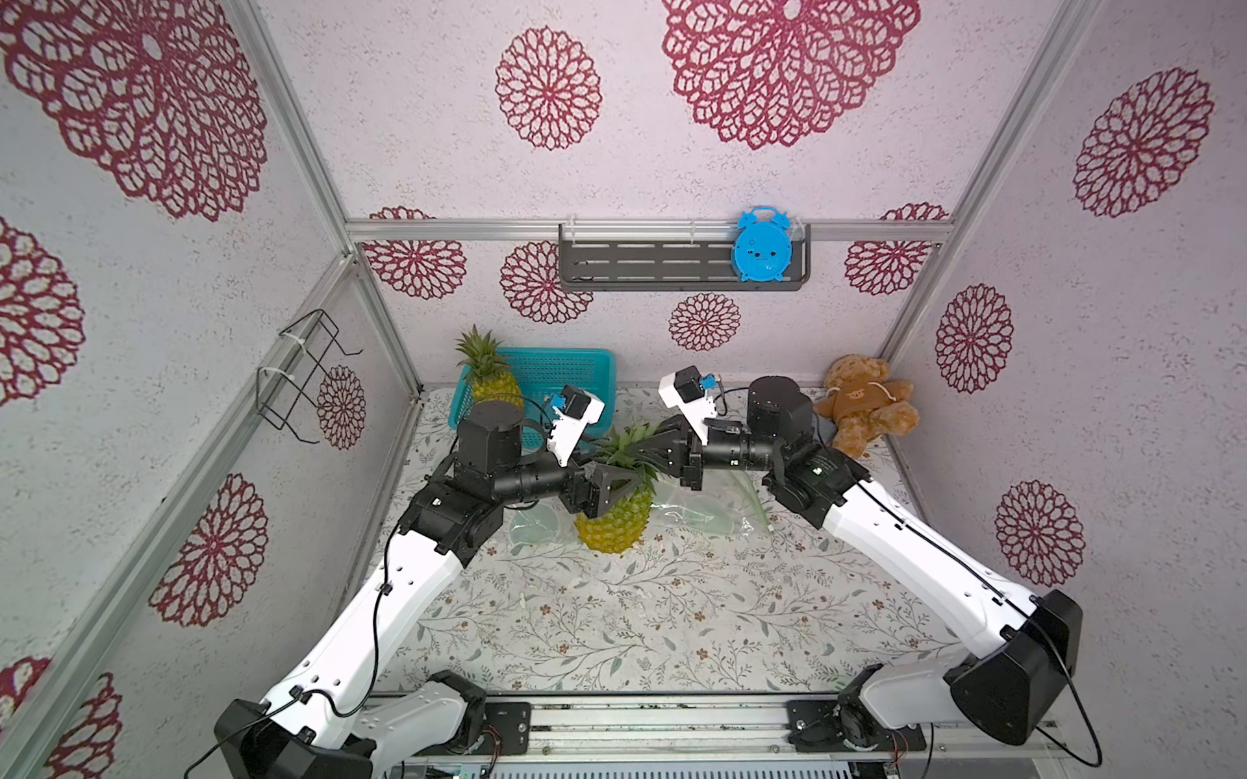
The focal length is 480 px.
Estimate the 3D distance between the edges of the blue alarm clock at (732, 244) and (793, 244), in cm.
11.2
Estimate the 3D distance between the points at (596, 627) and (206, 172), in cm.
89.1
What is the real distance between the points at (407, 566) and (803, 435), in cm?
43.5
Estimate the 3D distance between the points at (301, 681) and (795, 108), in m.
1.016
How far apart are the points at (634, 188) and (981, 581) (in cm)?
80.9
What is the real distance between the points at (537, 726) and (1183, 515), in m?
0.911
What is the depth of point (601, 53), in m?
0.746
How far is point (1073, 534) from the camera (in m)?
0.732
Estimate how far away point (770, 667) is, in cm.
81.8
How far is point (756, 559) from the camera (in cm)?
94.0
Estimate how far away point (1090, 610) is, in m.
0.706
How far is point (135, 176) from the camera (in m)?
0.555
